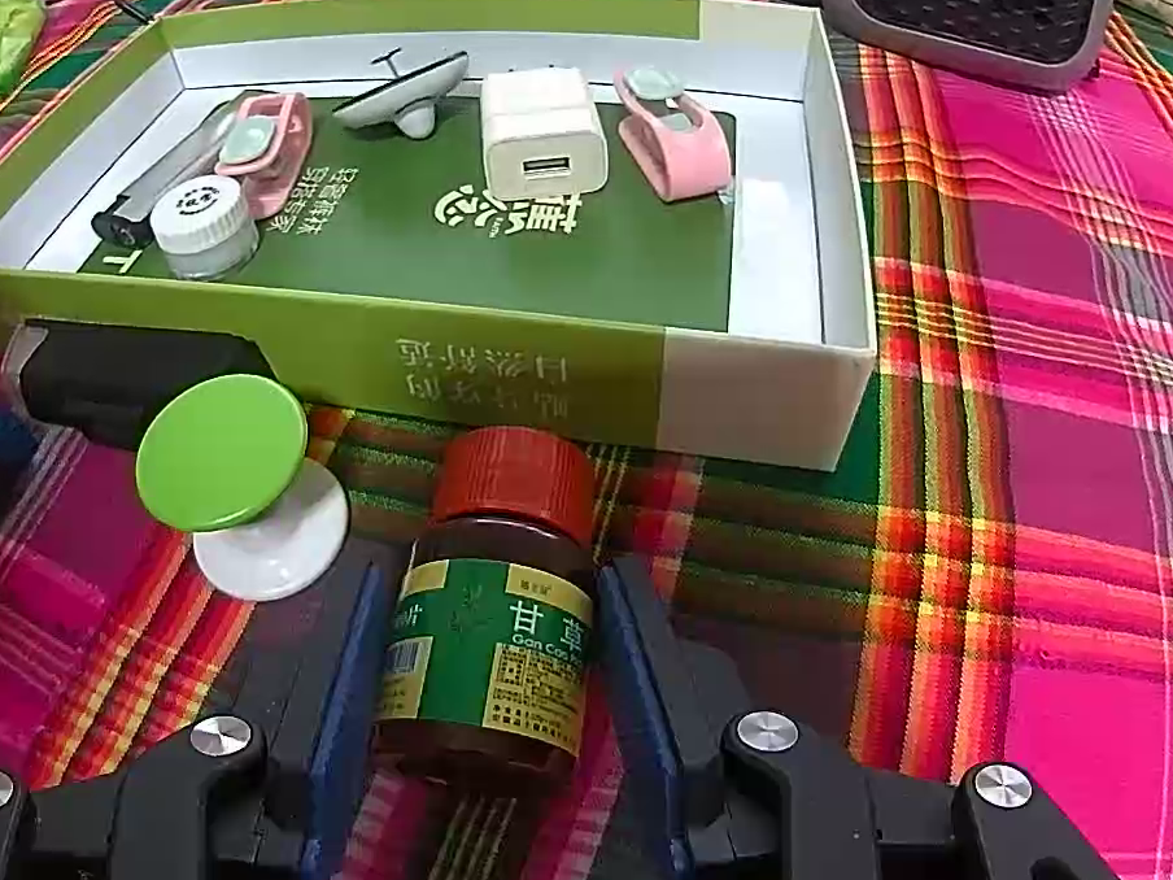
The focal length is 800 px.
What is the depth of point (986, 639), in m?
0.12
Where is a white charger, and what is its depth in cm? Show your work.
Location: (541, 134)
Edge pixels: (481, 136), (601, 128)
Size in the image = sqrt((601 - 481)^2 + (136 - 128)^2) = 120 px
Actual size: about 3.2 cm
Distance from the camera = focal length * actual size / size in the image = 800 * 3.2 / 120 = 21.3 cm
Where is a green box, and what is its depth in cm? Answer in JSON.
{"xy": [772, 386], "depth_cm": 13.5}
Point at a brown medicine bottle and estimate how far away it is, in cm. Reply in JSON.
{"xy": [484, 674], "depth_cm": 10.4}
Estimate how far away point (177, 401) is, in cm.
14.4
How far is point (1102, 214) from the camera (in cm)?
18.9
